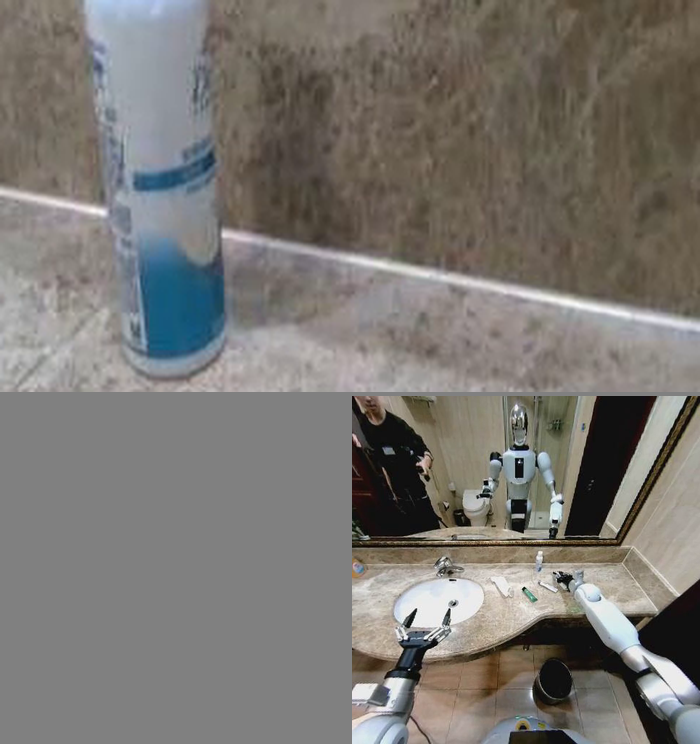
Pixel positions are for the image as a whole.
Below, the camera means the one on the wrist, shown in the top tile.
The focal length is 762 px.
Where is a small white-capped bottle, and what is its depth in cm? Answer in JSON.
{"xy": [155, 105], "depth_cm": 24.1}
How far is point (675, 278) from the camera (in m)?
0.298
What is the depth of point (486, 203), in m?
0.310
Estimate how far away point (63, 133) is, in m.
0.355
